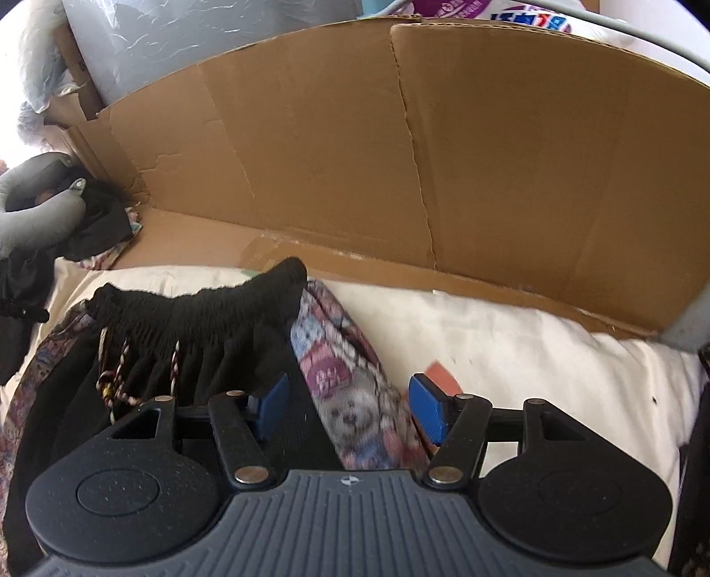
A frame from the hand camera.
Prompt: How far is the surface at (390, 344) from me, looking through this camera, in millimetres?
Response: About 253 millimetres.

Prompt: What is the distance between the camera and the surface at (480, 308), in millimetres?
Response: About 246 millimetres.

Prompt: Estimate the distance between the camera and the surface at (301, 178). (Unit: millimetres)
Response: About 285 millimetres.

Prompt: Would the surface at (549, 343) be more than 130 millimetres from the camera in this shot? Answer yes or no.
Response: Yes.

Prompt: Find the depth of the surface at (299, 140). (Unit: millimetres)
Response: About 247 millimetres.

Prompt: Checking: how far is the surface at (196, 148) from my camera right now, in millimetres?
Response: About 335 millimetres.

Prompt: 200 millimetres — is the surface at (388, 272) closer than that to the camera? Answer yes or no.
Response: No.

